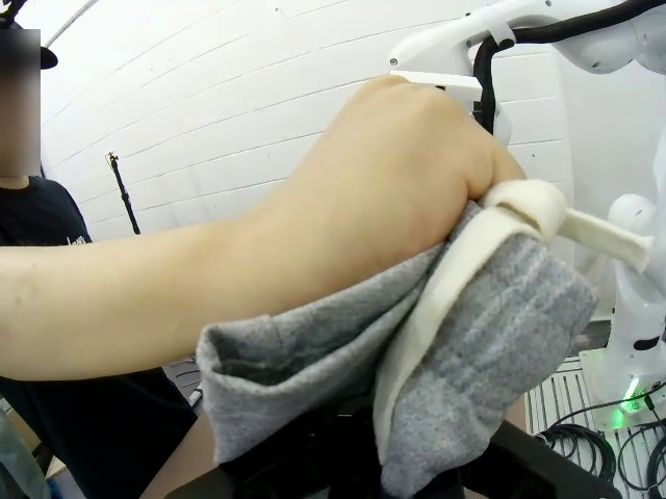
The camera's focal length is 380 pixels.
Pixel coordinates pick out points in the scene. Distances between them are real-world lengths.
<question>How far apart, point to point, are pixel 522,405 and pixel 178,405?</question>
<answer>0.64 m</answer>
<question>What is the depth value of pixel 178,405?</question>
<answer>0.68 m</answer>
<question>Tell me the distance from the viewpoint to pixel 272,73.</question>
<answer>1.67 m</answer>
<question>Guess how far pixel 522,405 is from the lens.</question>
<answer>0.53 m</answer>
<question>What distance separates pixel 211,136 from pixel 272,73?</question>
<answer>0.49 m</answer>
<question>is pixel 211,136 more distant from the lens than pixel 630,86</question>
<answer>Yes</answer>
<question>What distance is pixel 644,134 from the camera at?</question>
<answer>1.20 m</answer>
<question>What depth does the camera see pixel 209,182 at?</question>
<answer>2.03 m</answer>
